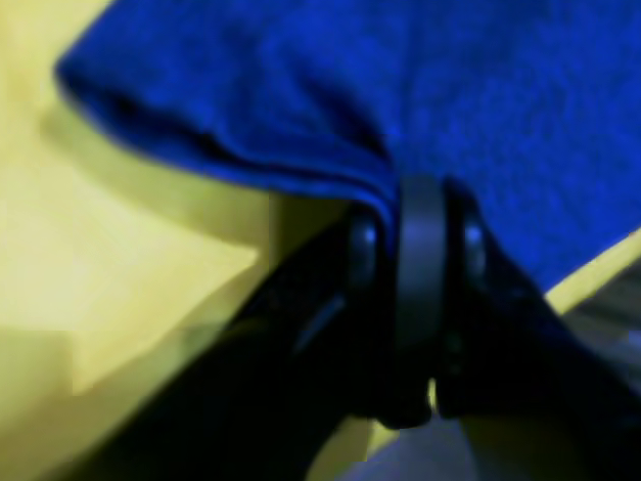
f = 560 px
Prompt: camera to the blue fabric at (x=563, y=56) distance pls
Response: roughly 5.3 in

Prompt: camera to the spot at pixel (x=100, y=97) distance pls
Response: roughly 3.9 in

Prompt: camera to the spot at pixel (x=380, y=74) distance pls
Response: roughly 4.5 in

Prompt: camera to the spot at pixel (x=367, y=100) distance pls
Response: roughly 4.4 in

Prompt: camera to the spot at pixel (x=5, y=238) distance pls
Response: roughly 3.8 in

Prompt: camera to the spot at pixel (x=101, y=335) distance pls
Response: roughly 4.1 in

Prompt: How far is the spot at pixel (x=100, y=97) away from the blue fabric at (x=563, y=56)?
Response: roughly 4.2 in

